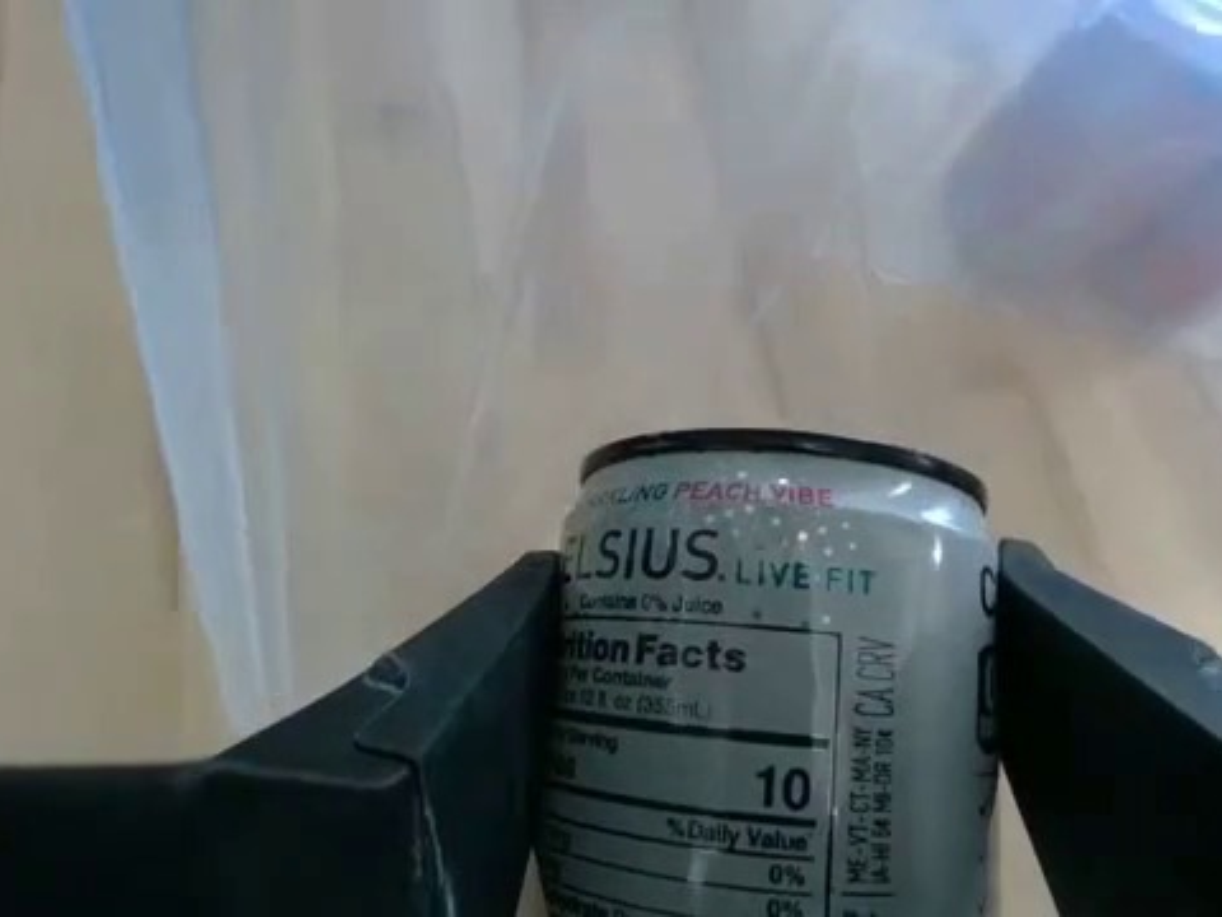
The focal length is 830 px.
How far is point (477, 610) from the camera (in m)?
0.09
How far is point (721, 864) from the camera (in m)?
0.08
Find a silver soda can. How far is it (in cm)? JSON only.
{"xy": [772, 767], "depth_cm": 8.0}
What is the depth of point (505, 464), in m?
0.26
